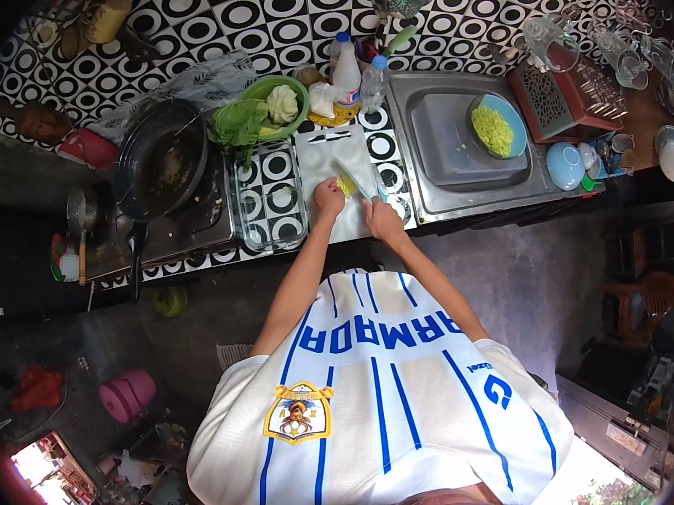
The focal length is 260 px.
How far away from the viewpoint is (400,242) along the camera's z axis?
542mm

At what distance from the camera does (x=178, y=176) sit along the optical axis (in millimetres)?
552

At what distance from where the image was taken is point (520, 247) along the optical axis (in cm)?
152.8

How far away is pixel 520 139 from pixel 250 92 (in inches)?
32.09

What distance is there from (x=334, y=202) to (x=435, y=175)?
0.351 meters

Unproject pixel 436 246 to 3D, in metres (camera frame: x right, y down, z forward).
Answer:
(0.618, -0.032, 1.529)

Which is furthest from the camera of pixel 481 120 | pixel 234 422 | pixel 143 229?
pixel 481 120

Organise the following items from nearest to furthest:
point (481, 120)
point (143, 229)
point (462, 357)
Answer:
point (462, 357)
point (143, 229)
point (481, 120)

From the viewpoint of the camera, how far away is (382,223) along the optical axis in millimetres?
589

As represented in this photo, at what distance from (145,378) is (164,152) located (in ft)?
6.082

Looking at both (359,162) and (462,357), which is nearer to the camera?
(462,357)

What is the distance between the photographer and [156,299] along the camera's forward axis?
4.192 ft

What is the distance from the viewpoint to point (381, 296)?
446 mm

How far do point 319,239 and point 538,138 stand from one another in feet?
2.792

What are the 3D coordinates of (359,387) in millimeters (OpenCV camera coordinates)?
(22, 139, 238)

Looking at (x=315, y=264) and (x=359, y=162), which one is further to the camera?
(x=359, y=162)

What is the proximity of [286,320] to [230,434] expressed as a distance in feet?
0.747

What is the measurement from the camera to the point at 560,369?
1.505 m

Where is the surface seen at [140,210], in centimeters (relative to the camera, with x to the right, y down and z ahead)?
(-51.2, -10.3, 52.3)

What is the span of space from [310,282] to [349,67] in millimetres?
500

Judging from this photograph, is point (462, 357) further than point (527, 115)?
No

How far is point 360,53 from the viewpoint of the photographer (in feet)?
1.757

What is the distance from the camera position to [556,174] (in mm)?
675
